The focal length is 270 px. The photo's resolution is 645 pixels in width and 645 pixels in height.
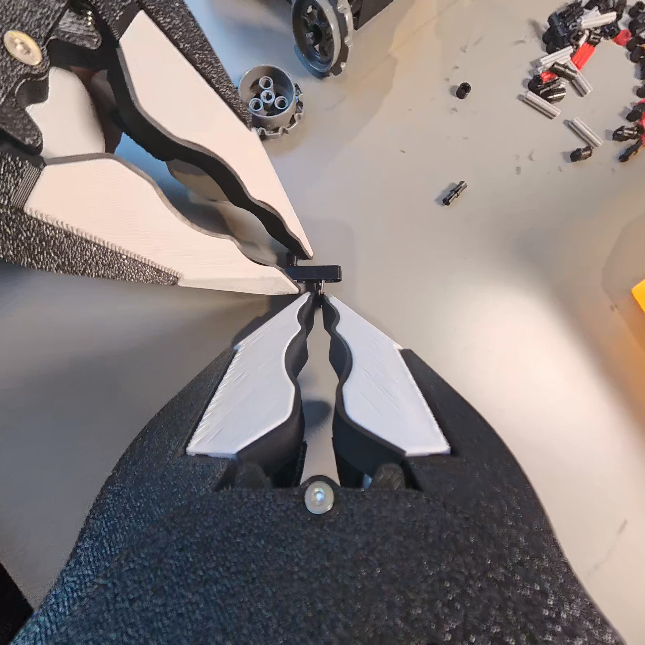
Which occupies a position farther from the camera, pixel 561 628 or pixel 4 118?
pixel 4 118

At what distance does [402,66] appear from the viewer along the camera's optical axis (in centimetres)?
16.6

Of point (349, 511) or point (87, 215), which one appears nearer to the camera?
point (349, 511)

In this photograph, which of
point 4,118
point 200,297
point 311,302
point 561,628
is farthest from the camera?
point 200,297

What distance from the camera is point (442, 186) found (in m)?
0.164

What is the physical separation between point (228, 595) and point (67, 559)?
17.5 cm

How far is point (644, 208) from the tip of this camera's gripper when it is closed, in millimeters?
212

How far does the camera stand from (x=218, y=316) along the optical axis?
0.152m

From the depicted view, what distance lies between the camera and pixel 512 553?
45 millimetres

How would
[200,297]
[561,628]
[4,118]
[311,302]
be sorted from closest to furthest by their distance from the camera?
[561,628] < [4,118] < [311,302] < [200,297]

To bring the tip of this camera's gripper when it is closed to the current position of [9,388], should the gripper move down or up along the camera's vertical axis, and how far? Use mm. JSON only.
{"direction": "down", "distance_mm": 49}

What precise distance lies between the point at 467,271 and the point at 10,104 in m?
0.189

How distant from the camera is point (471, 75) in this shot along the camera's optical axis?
0.169m

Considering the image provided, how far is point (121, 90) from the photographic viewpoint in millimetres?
81

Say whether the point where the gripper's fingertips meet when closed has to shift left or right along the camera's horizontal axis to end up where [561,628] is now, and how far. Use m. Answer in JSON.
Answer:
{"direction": "right", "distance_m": 0.033}

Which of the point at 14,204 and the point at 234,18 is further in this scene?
the point at 234,18

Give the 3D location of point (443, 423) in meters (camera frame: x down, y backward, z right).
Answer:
(0.026, -0.070, 0.031)

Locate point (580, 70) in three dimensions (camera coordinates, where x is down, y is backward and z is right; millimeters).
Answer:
(-161, -173, 165)

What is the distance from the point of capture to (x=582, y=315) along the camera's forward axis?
0.542 ft

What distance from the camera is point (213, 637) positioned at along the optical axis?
37 millimetres

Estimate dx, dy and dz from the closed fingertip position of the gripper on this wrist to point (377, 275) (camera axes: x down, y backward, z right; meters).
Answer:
(-0.013, -0.006, 0.032)

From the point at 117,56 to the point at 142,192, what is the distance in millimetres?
35

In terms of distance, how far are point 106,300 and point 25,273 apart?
1.75 inches

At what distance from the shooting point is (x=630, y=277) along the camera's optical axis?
0.168 metres

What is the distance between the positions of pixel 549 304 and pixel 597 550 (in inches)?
5.76

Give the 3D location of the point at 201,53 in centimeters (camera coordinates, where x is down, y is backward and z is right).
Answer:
(-8.8, -8.9, -4.0)

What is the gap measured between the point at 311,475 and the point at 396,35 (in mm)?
268
